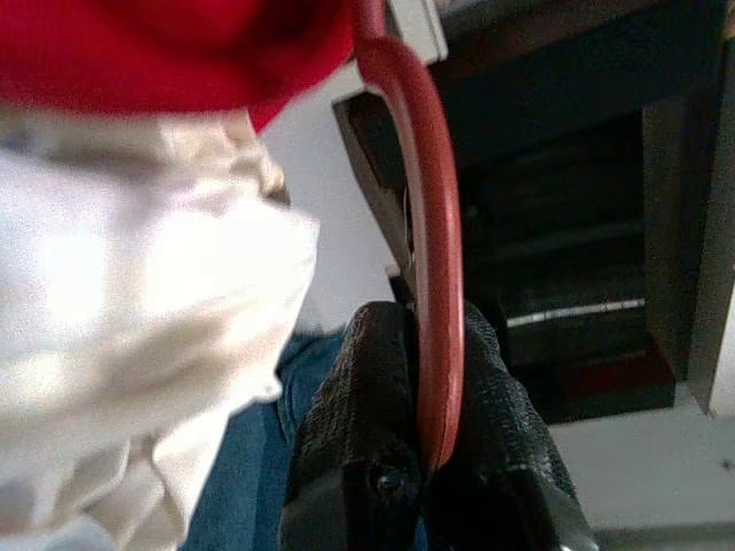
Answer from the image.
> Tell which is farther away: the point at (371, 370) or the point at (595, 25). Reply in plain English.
In this photo, of the point at (371, 370) and the point at (595, 25), the more distant one is the point at (595, 25).
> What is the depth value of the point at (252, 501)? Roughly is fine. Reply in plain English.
Measured from the camera, the point at (252, 501) is 27 centimeters away.
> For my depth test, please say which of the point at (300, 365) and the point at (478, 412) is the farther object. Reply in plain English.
Checking the point at (300, 365) against the point at (478, 412), the farther from the camera turns out to be the point at (300, 365).
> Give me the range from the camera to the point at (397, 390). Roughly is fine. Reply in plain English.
Seen from the camera, the point at (397, 390) lies at a depth of 6 centimeters.
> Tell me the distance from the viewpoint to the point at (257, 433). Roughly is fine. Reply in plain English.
Seen from the camera, the point at (257, 433) lies at a depth of 29 centimeters.
